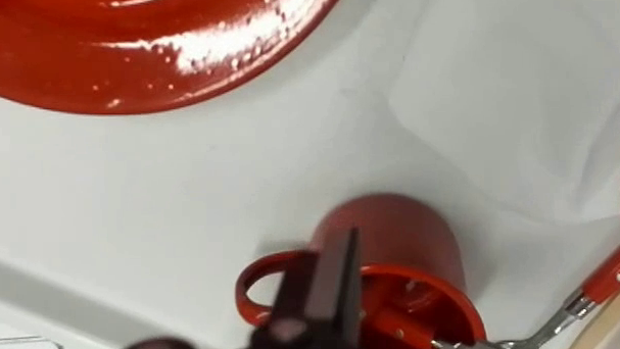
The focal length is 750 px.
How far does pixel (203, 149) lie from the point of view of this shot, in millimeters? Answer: 381 millimeters
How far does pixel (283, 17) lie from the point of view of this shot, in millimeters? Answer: 329 millimeters
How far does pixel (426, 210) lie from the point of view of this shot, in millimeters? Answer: 371 millimeters
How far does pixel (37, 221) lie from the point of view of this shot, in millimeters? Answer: 410 millimeters
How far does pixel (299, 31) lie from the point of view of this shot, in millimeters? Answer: 329 millimeters
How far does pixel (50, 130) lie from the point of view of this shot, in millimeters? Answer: 385 millimeters
